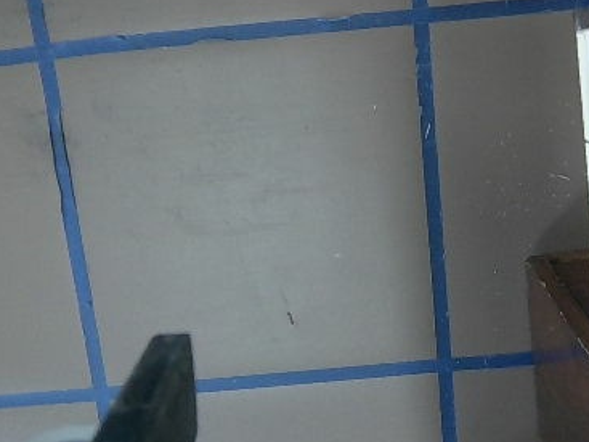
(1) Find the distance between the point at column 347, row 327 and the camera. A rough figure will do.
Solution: 0.51 m
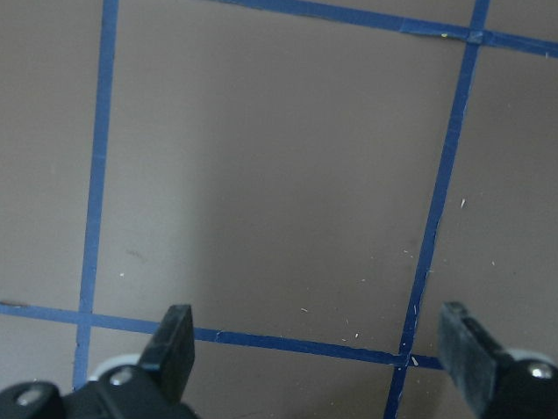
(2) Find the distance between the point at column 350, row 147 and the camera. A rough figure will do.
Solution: 0.29 m
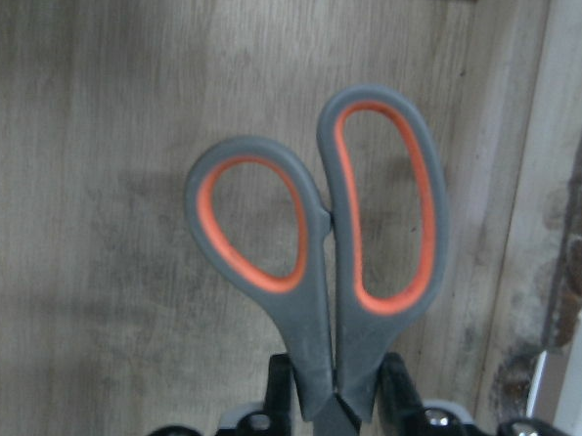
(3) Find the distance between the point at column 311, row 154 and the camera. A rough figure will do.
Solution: 0.18 m
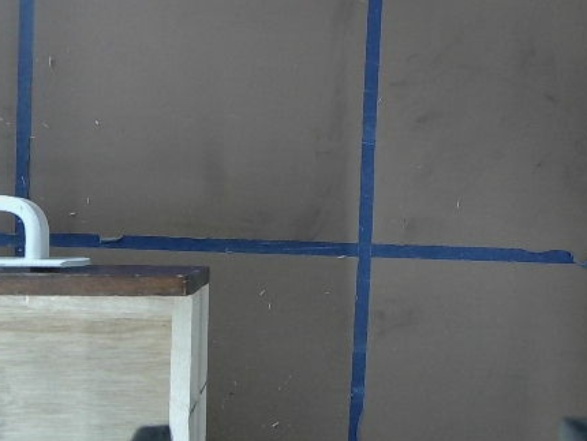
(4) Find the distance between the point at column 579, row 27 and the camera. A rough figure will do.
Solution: 0.44 m
